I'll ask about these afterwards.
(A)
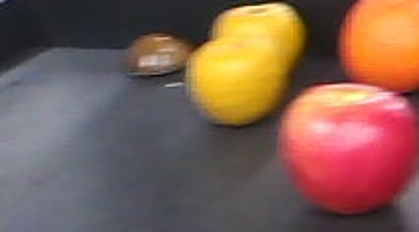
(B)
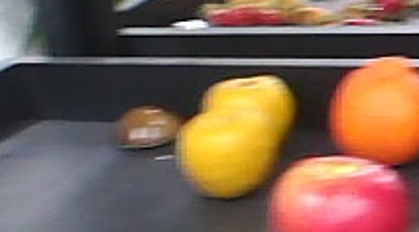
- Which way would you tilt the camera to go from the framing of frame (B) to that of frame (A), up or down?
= down
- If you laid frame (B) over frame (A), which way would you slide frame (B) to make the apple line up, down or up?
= up
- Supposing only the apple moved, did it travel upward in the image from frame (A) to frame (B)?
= no
